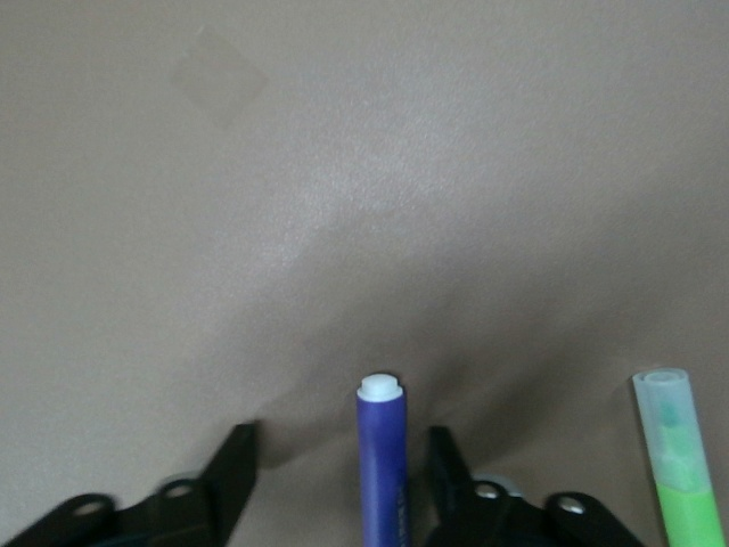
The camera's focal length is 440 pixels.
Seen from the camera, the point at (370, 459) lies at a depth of 14 centimeters.
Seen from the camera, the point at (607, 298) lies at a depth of 14 centimeters.
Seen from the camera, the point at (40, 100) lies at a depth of 15 centimeters.
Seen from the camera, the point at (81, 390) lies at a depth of 15 centimeters.
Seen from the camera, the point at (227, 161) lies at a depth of 15 centimeters.
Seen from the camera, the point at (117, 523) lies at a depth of 11 centimeters.
